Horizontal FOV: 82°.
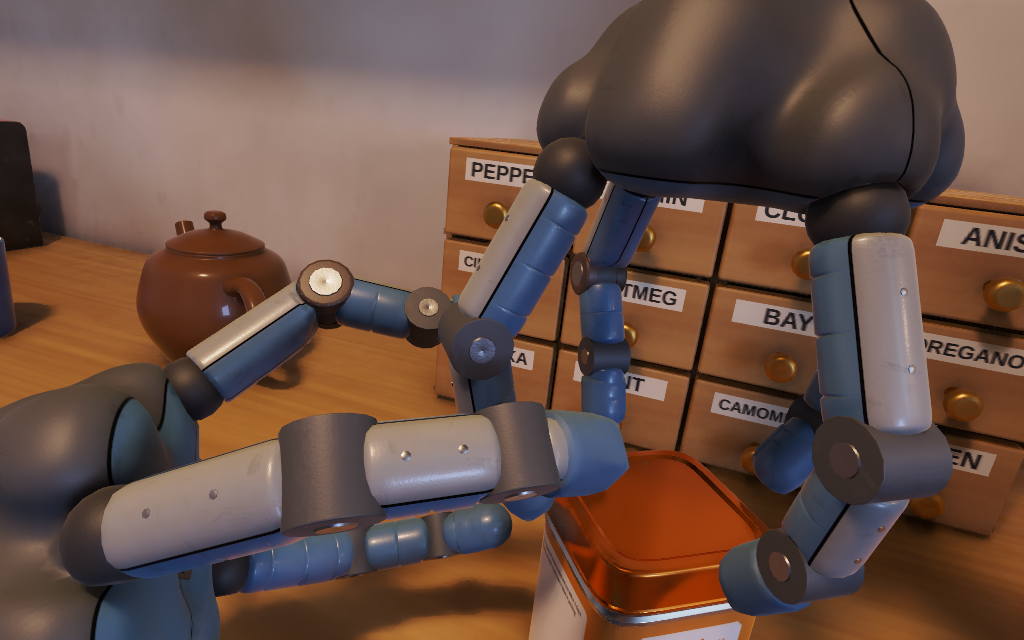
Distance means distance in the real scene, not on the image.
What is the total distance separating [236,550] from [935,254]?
1.473 feet

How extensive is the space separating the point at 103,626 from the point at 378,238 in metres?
0.69

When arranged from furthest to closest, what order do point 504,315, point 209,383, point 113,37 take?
point 113,37 → point 209,383 → point 504,315

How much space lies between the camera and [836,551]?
151 millimetres

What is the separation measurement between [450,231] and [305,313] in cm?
29.7

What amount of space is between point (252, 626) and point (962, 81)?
0.71 m

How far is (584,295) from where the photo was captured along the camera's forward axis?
0.955 ft

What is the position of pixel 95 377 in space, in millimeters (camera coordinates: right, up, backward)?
(-136, -19, -194)

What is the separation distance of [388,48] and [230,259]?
1.141 feet

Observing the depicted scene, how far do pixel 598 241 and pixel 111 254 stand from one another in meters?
0.93

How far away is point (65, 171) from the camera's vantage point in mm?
960

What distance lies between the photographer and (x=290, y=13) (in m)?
0.75

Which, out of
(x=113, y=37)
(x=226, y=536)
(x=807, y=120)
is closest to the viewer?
(x=226, y=536)

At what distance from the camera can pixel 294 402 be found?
0.53 m

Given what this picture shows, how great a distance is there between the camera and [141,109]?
0.87m

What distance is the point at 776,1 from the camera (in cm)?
15.1

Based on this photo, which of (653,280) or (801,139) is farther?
(653,280)

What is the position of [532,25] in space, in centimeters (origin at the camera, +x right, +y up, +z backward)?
(2.3, 32.9, -66.0)

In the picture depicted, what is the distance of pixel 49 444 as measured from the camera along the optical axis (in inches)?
5.70

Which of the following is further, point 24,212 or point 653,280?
point 24,212

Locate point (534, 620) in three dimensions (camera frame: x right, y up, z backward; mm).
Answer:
(11, -142, -280)

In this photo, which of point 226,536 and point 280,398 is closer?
point 226,536

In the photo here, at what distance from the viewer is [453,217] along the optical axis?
509 mm
